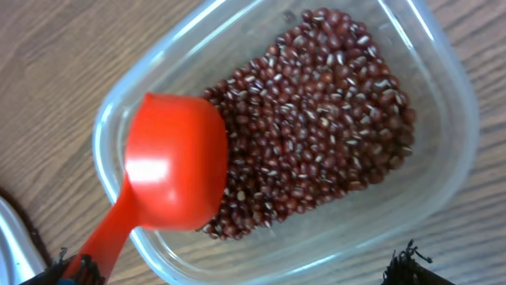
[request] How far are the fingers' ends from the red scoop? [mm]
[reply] 56 millimeters
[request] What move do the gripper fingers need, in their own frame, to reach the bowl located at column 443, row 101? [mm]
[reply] 69 millimeters right, 48 millimeters up, 30 millimeters forward
